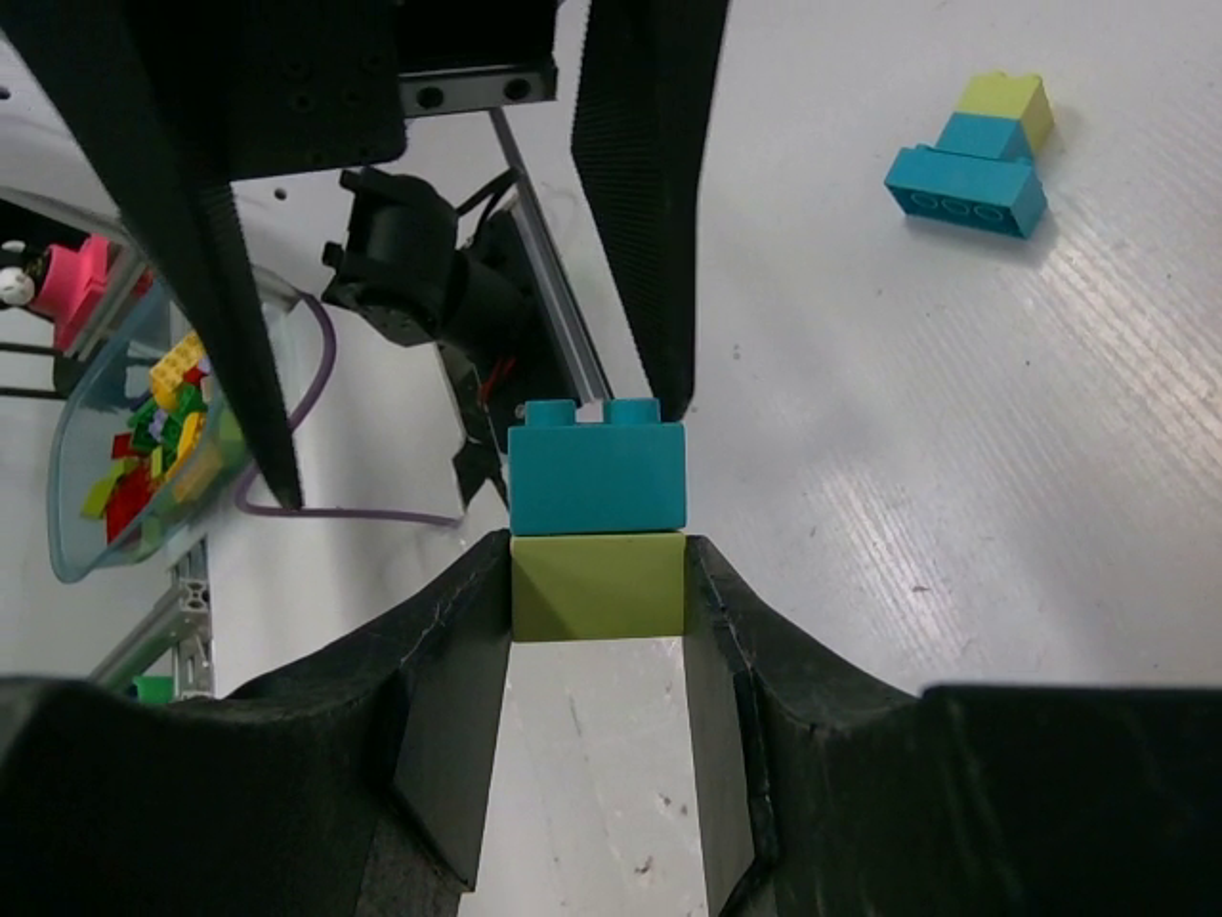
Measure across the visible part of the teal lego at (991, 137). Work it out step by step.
True size ≈ 3.6 cm
Edges: (944, 131), (1027, 142)
Size in the image = √((1027 - 944)² + (142 - 131)²) = 84 px
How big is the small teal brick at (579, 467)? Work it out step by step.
True size ≈ 3.1 cm
Edges: (511, 469), (685, 465)
Size in the image = √((685 - 511)² + (469 - 465)²) = 174 px
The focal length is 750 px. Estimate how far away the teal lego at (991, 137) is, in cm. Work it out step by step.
Depth = focal length · true size / size in the image = 750 · 3.6 / 84 = 32.1 cm
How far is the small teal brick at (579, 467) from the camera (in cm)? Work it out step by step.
Depth = focal length · true size / size in the image = 750 · 3.1 / 174 = 13.4 cm
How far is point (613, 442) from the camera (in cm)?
13.4
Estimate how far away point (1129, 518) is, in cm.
28.9
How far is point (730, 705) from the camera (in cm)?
7.3
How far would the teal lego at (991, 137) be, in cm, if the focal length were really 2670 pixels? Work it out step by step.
Depth = focal length · true size / size in the image = 2670 · 3.6 / 84 = 114.4 cm
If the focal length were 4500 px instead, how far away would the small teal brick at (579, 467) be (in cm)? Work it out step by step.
Depth = focal length · true size / size in the image = 4500 · 3.1 / 174 = 80.2 cm
